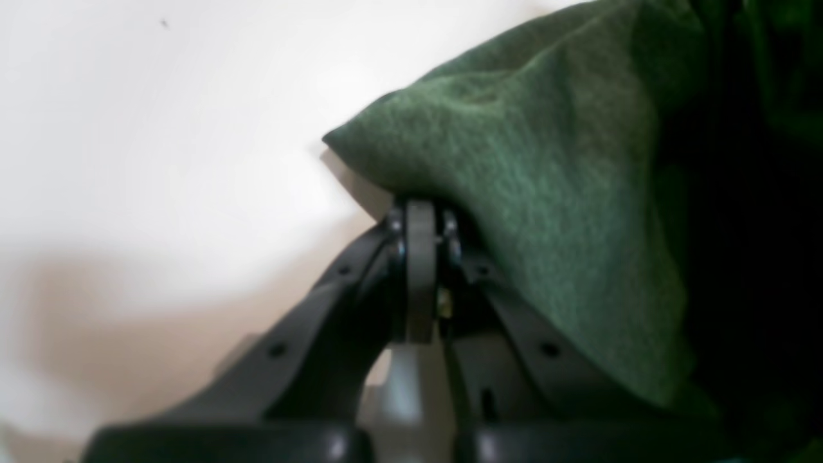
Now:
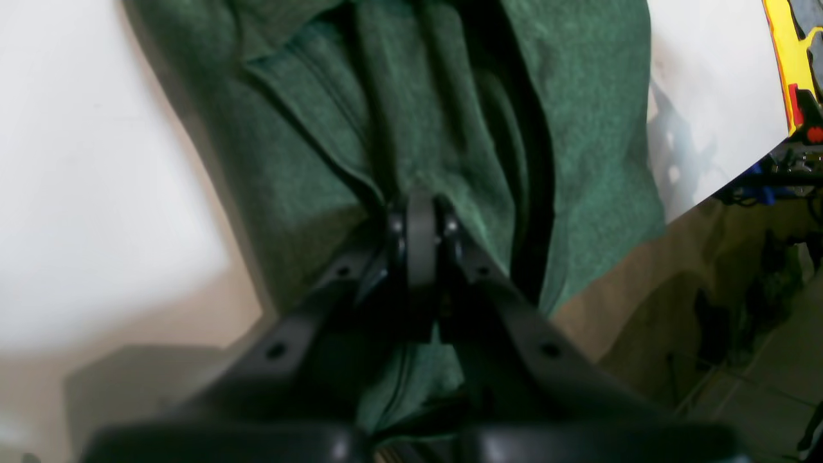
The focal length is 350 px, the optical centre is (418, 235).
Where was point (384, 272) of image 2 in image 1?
on the gripper
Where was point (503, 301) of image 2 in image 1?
on the gripper
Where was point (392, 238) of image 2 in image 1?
on the gripper
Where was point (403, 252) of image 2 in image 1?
on the gripper
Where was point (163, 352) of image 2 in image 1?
out of view
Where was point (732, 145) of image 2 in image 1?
out of view
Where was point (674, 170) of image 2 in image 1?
out of view
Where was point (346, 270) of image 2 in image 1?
on the gripper
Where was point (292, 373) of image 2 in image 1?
on the gripper
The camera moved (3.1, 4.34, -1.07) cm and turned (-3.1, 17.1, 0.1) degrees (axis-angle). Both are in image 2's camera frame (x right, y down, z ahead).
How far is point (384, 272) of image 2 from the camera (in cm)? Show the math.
In image 1: it moves with the camera, so can't triangulate
Depth ~ 8.8 cm
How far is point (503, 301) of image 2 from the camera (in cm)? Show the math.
In image 1: it moves with the camera, so can't triangulate
Depth ~ 7.4 cm
